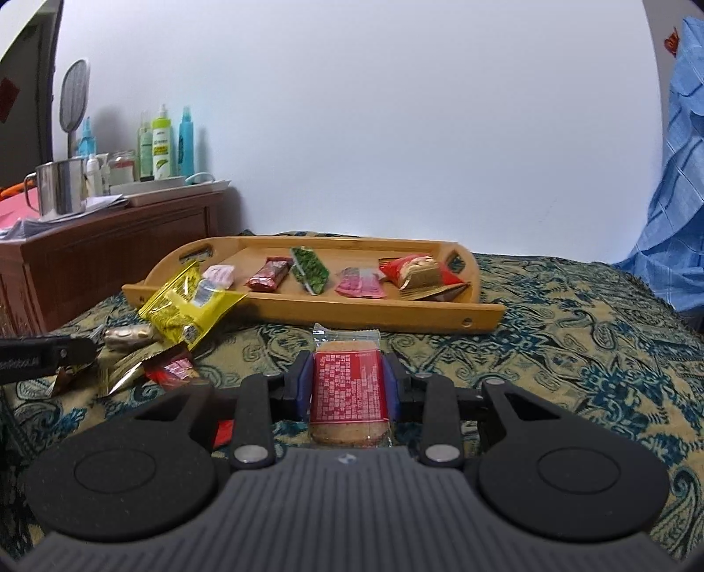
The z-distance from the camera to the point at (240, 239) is 0.519 metres.
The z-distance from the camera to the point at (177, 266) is 0.363 metres.
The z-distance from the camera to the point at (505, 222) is 0.609 metres.
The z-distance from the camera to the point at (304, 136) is 0.655 metres.
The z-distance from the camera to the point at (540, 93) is 0.500 metres.
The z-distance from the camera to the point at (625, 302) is 0.326 metres.
